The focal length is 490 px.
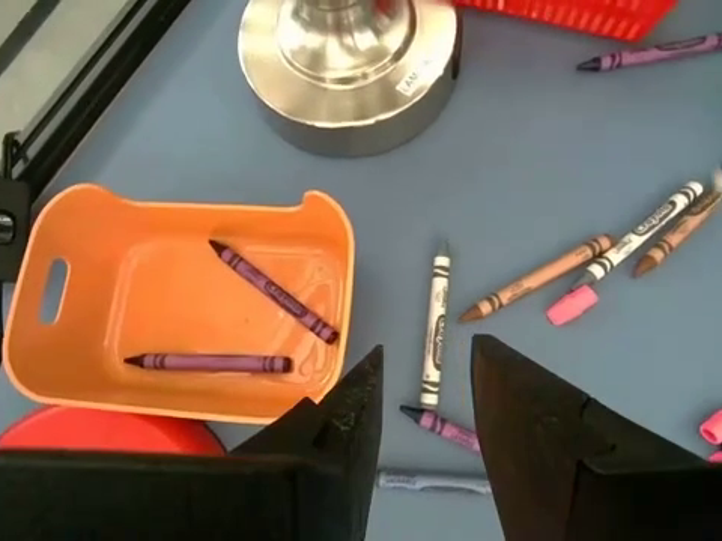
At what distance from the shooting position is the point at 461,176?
28.0cm

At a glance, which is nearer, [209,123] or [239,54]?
[239,54]

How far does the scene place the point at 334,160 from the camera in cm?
29.2

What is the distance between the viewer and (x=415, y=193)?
28.0 centimetres

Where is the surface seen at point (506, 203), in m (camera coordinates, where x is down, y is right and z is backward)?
(-0.038, 0.082, -0.272)

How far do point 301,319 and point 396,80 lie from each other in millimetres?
138

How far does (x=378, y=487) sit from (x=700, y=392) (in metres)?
0.17

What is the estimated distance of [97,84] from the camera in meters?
0.31

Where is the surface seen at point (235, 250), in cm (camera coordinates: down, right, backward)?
(-1.1, -7.1, -27.9)

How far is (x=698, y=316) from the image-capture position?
0.24 meters

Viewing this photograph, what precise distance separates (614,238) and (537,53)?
0.406 feet

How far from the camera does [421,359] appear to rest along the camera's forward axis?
0.837 ft

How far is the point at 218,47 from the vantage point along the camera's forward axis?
12.72 inches

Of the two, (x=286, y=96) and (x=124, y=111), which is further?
(x=124, y=111)

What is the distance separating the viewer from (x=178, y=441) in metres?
0.24

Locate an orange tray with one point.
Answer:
[170,314]

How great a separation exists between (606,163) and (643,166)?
0.77 inches
